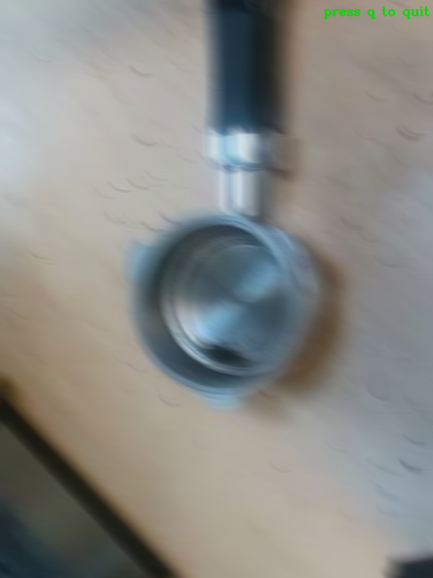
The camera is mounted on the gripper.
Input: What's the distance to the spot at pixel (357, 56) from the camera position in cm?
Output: roughly 28.3 cm
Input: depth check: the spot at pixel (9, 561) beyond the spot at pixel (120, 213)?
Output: nope
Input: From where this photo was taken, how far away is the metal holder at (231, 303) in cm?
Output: roughly 28.1 cm
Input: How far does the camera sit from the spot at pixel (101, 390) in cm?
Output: roughly 33.3 cm
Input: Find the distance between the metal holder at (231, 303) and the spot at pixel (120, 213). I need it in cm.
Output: roughly 7.8 cm
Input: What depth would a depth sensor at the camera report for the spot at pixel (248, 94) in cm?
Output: roughly 27.5 cm
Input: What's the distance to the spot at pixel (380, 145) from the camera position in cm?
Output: roughly 27.6 cm
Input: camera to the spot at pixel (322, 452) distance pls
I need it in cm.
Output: roughly 27.9 cm
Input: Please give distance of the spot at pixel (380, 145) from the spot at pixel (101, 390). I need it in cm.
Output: roughly 14.7 cm
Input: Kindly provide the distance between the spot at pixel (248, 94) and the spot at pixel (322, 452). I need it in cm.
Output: roughly 12.4 cm
